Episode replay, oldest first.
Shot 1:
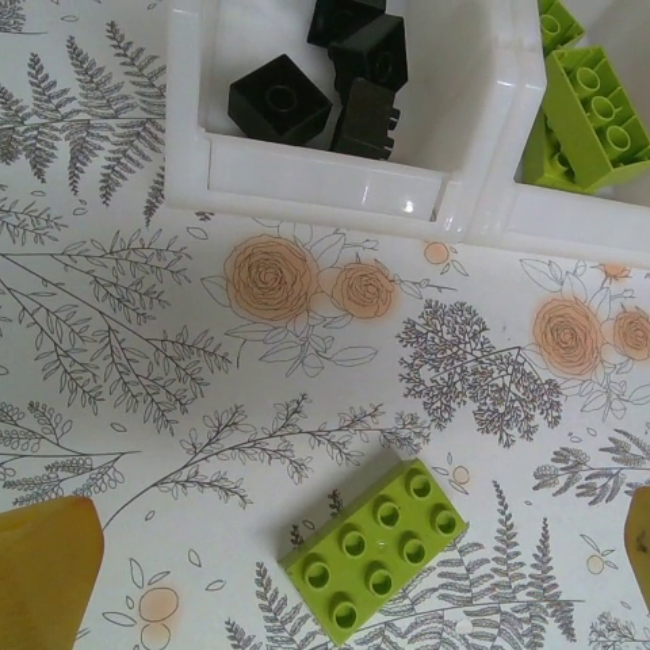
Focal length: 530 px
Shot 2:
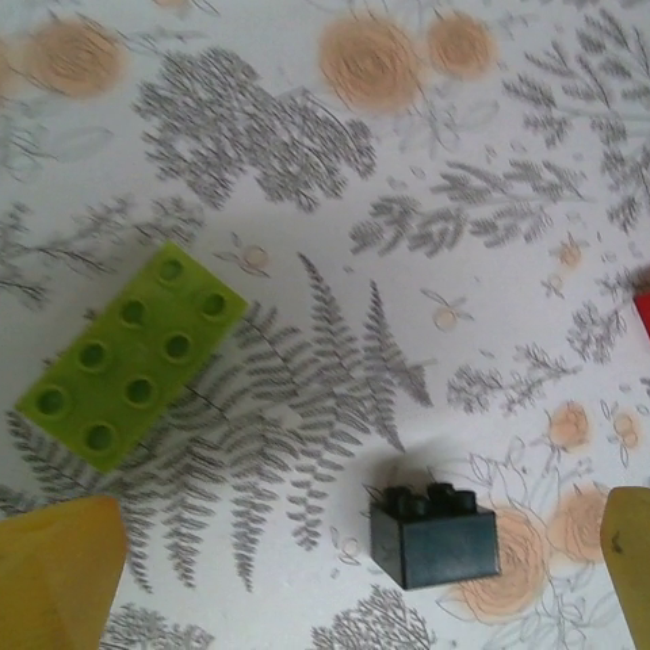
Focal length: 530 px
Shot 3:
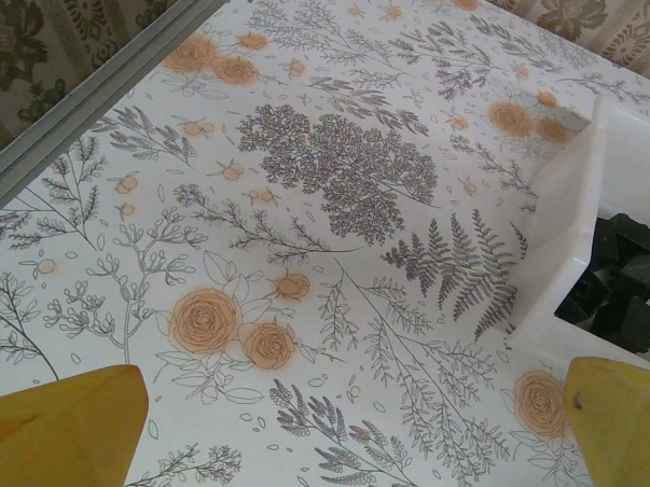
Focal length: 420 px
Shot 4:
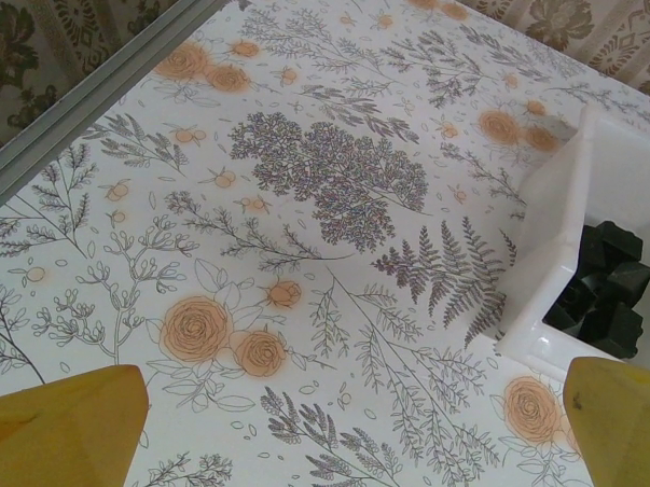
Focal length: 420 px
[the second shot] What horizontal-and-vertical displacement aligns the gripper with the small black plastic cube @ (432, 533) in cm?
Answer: right: 2.2 centimetres; down: 5.0 centimetres
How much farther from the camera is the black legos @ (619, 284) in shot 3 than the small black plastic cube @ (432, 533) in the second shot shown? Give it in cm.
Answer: 13.3 centimetres
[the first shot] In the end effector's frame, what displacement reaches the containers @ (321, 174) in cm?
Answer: left: 1.4 centimetres; up: 3.6 centimetres; forward: 13.5 centimetres
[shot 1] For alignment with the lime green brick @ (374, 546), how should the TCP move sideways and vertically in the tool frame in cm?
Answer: right: 0.6 centimetres; down: 8.1 centimetres
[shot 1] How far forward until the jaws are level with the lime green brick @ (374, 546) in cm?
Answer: around 6.5 centimetres
